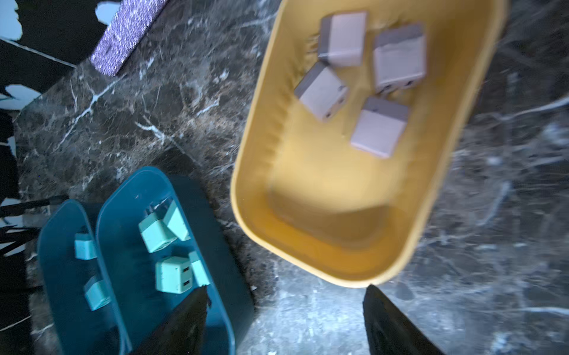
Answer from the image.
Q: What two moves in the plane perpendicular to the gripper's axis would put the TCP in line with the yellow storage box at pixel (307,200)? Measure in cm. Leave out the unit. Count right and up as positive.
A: 2.9, -3.8
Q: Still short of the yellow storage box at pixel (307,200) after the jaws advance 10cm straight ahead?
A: Yes.
